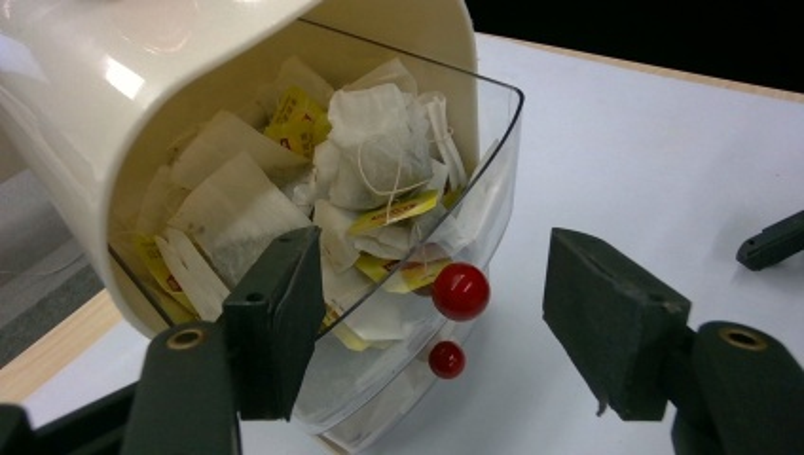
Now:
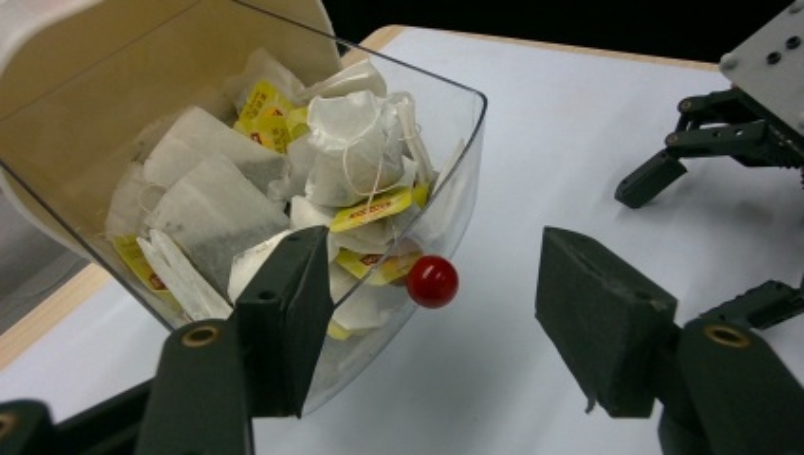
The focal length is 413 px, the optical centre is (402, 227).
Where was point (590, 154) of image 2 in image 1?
[693, 199]
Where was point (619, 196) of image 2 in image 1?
[741, 257]
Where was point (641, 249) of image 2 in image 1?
[767, 320]
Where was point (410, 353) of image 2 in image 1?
[502, 421]
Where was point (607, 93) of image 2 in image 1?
[706, 128]
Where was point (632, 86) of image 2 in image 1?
[735, 122]
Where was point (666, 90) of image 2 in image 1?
[777, 129]
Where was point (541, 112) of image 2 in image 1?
[631, 144]
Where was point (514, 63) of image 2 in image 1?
[595, 84]
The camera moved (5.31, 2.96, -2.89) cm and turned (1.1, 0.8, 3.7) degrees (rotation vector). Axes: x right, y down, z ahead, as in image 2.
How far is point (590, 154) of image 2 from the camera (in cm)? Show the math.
Same point in image 1: (693, 199)
Lens distortion: small
Without the rotation = (693, 199) rotated by (-1.1, -0.8, -3.7) degrees = (682, 189)
Parallax in x = 682 - 590 = 92 px
Pixels from centre = 682 - 402 = 280 px
Depth = (focal length * move right - pixels from centre * move ahead) / parallax = (413 * 5.31 - 280 * (-2.89)) / 92 = (2193.03 - (-809.2)) / 92 = 3002.23 / 92 = 32.6 cm
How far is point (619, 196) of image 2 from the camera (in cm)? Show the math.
Same point in image 1: (741, 257)
Lens distortion: small
Without the rotation = (741, 257) rotated by (-1.1, -0.8, -3.7) degrees = (733, 243)
Parallax in x = 733 - 619 = 114 px
Pixels from centre = 733 - 402 = 331 px
Depth = (focal length * move right - pixels from centre * move ahead) / parallax = (413 * 5.31 - 331 * (-2.89)) / 114 = (2193.03 - (-956.59)) / 114 = 3149.62 / 114 = 27.6 cm
